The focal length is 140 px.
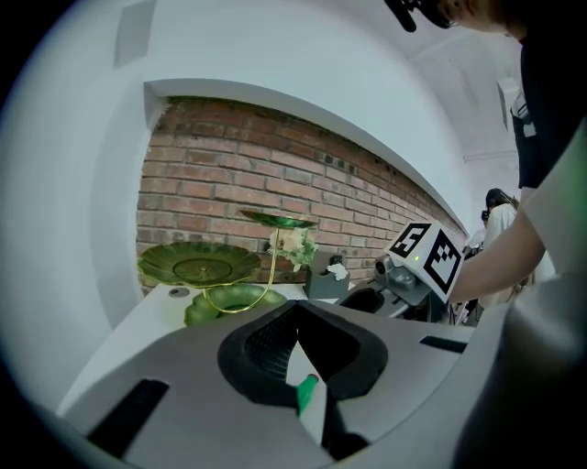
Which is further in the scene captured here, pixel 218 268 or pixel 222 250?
pixel 222 250

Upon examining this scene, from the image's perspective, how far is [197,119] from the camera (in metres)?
0.361

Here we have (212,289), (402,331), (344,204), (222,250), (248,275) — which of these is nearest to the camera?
(402,331)

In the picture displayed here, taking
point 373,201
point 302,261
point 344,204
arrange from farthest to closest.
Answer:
point 373,201, point 344,204, point 302,261

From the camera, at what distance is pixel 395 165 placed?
2.093ft

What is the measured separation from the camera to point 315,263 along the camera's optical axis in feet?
1.639

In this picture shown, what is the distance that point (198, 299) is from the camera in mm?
278

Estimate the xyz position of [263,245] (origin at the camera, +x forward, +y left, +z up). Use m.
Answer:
(0.511, 0.116, -0.044)

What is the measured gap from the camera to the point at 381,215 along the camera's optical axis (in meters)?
0.722

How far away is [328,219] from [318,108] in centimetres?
43.6

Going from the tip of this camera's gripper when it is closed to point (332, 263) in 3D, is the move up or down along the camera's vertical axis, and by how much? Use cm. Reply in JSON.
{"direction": "down", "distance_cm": 5.9}

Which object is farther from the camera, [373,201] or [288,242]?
[373,201]

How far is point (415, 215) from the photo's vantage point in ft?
2.909

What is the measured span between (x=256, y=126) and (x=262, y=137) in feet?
0.176

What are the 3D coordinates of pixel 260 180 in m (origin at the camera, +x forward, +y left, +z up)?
(0.480, 0.126, 0.196)

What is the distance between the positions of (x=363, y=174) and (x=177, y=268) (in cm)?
80.6

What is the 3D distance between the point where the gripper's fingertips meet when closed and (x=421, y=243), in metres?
0.134

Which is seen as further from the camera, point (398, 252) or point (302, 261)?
point (302, 261)

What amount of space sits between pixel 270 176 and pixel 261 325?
1.673ft

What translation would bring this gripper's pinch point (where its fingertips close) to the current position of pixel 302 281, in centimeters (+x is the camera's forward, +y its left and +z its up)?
(47.4, -2.6, -15.4)

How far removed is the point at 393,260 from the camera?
154 mm

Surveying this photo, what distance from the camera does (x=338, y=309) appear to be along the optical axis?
83mm

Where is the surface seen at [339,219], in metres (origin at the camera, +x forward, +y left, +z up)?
(0.619, -0.209, 0.069)

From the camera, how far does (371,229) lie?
2.309ft

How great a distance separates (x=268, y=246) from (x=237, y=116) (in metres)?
0.523

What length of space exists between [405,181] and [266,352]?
3.844 feet

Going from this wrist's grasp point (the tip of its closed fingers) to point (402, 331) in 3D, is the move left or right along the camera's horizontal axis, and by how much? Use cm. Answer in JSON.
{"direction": "right", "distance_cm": 4.2}
